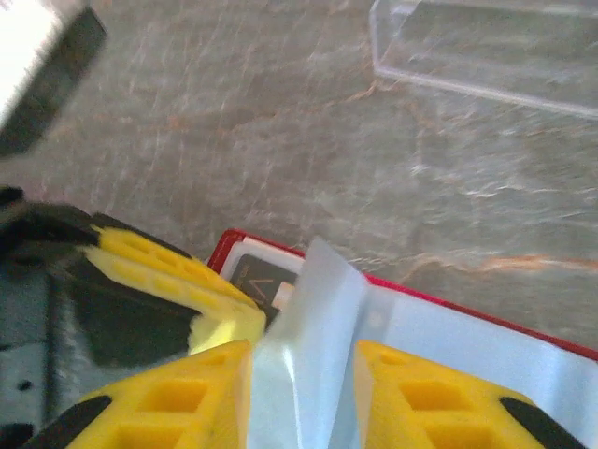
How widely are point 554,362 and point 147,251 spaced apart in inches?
5.42

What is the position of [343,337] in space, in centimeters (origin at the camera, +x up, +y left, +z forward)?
(-4.3, -1.5, 13.5)

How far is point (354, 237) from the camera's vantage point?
6.23 inches

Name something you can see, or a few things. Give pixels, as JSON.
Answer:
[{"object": "clear sleeve", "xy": [307, 308]}]

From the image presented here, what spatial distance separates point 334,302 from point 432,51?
134mm

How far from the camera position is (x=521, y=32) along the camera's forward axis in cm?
16.8

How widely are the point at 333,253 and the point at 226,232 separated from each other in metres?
0.06

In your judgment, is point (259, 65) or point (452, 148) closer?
point (452, 148)

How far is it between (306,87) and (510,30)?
10.1 centimetres

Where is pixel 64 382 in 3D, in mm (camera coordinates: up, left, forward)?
(-38, 57, 87)

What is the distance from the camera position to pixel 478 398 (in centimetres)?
6.4

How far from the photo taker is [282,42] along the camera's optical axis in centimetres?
22.0

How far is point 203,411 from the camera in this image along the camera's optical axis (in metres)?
0.06

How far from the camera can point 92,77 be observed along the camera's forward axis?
275mm

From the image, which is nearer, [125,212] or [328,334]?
[328,334]

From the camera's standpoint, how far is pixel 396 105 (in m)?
0.18

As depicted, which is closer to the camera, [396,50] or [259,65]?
[396,50]

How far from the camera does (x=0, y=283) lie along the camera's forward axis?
81 millimetres
